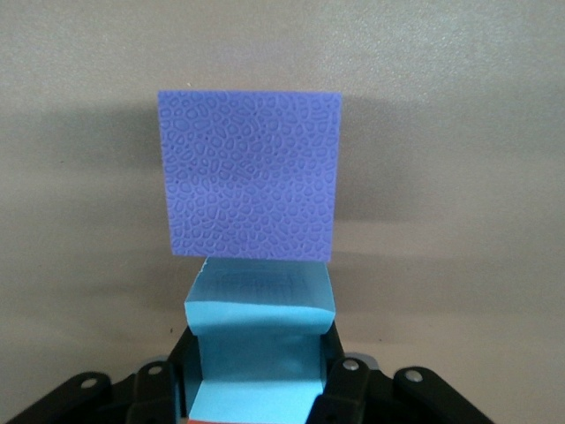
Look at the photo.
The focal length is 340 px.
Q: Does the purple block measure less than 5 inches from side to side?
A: yep
